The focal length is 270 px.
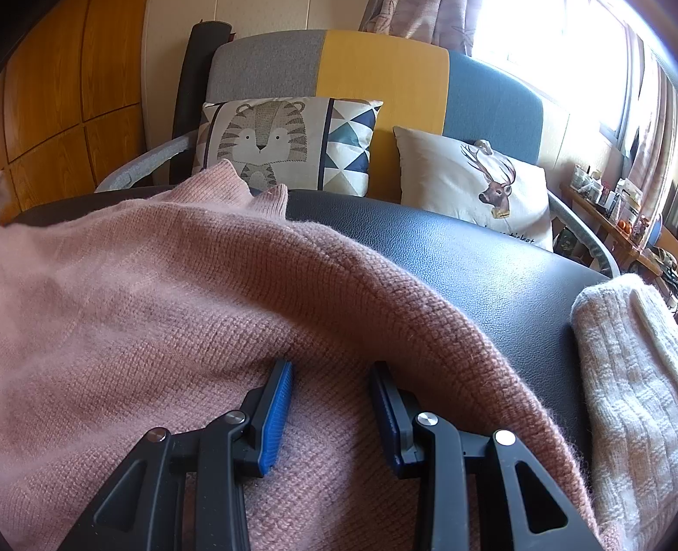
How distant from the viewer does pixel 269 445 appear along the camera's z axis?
0.222 feet

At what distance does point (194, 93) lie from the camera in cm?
68.4

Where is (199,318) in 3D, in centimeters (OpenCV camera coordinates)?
(-6.5, 1.9, 11.0)

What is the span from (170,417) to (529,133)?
1052 mm

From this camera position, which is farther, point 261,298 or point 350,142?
point 350,142

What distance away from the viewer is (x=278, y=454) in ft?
0.26

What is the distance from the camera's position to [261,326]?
0.11m

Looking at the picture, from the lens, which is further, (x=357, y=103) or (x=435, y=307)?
(x=357, y=103)

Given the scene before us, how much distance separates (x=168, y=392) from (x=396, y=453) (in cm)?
9.7

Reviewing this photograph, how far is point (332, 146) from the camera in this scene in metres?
0.61

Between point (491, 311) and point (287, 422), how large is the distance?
0.17 m

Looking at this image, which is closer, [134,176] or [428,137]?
[134,176]

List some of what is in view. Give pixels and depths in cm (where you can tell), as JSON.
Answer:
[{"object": "black table", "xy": [468, 263], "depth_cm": 22.5}, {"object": "sofa", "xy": [381, 67]}, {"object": "deer cushion", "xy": [472, 185], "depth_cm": 58.0}, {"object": "sweater", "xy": [173, 298], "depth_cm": 12.3}, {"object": "tiger cushion", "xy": [286, 141], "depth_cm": 60.6}]

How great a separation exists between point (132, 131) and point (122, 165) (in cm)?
17.7

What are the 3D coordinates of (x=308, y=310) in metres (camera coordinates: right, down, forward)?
(-0.014, 0.016, 0.121)

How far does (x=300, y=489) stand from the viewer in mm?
69

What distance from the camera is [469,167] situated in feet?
1.90

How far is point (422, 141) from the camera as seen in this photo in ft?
1.98
